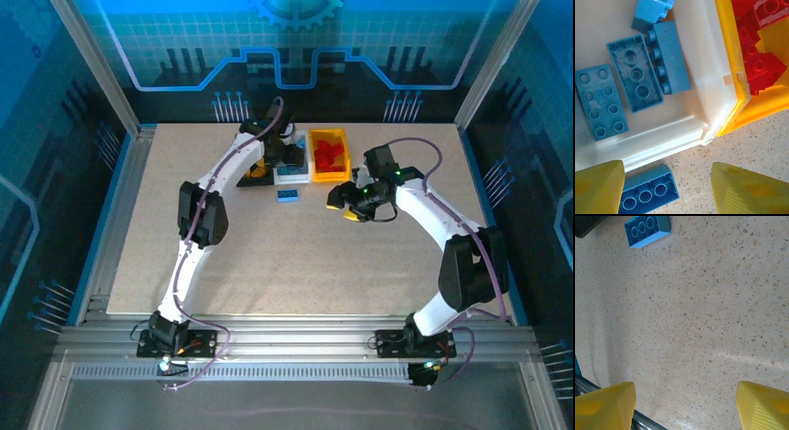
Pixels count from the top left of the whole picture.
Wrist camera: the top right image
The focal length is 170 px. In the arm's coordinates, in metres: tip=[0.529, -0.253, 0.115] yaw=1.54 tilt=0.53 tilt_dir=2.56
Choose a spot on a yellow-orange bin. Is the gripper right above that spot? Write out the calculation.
Yellow-orange bin: pixel (729, 58)
Where the gripper would land: (649, 146)
Gap right in the image ≈ 0.049 m
Gap up in the image ≈ 0.067 m
Image right, in the arm's axes = (cos(yaw), sin(yaw)) = (cos(1.54), sin(1.54)) = (0.031, 1.000)
Image up, in the arm's axes = (-sin(yaw), cos(yaw)) = (-1.000, 0.031)
Move = gap right × image right + gap up × image up = 0.049 × (0.031, 1.000) + 0.067 × (-1.000, 0.031) = (-0.065, 0.051) m
New position = tip + move = (0.529, -0.253) + (-0.065, 0.051) = (0.464, -0.202) m
Distance to move = √((-0.065)² + 0.051²) = 0.083 m
Lined up (within 0.02 m)? 0.083 ≥ 0.02, so no
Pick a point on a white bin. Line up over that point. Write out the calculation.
White bin: pixel (700, 129)
Where the gripper would land: (649, 146)
Gap right in the image ≈ 0.047 m
Gap up in the image ≈ 0.012 m
Image right, in the arm's axes = (cos(yaw), sin(yaw)) = (cos(1.54), sin(1.54)) = (0.031, 1.000)
Image up, in the arm's axes = (-sin(yaw), cos(yaw)) = (-1.000, 0.031)
Move = gap right × image right + gap up × image up = 0.047 × (0.031, 1.000) + 0.012 × (-1.000, 0.031) = (-0.011, 0.047) m
New position = tip + move = (0.529, -0.253) + (-0.011, 0.047) = (0.518, -0.206) m
Distance to move = √((-0.011)² + 0.047²) = 0.048 m
Lined up before the move (within 0.02 m)? 0.048 ≥ 0.02, so no
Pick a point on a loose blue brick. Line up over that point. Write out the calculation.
Loose blue brick: pixel (649, 191)
Where the gripper would land: (649, 146)
Gap right in the image ≈ 0.005 m
Gap up in the image ≈ -0.051 m
Image right, in the arm's axes = (cos(yaw), sin(yaw)) = (cos(1.54), sin(1.54)) = (0.031, 1.000)
Image up, in the arm's axes = (-sin(yaw), cos(yaw)) = (-1.000, 0.031)
Move = gap right × image right + gap up × image up = 0.005 × (0.031, 1.000) + (-0.051) × (-1.000, 0.031) = (0.051, 0.003) m
New position = tip + move = (0.529, -0.253) + (0.051, 0.003) = (0.580, -0.250) m
Distance to move = √(0.051² + 0.003²) = 0.051 m
Lined up before the move (within 0.02 m)? 0.051 ≥ 0.02, so no
